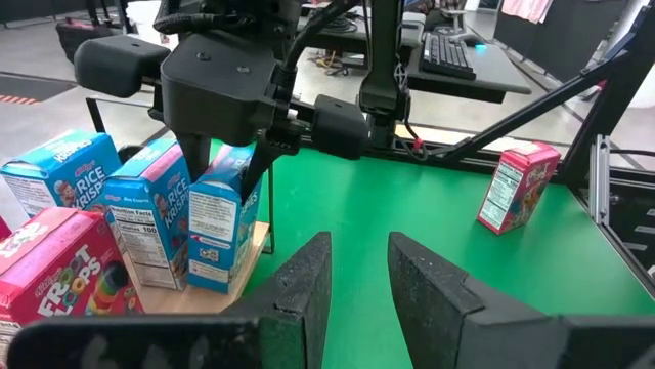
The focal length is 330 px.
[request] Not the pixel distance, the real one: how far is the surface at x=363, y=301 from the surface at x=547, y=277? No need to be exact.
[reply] Around 0.25 m.
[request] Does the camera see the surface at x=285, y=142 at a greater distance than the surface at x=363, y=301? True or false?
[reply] False.
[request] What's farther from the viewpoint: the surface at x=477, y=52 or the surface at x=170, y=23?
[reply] The surface at x=477, y=52.
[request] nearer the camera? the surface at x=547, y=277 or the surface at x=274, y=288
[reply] The surface at x=274, y=288.
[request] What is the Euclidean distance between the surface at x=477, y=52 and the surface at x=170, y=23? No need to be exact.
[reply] Around 1.25 m.
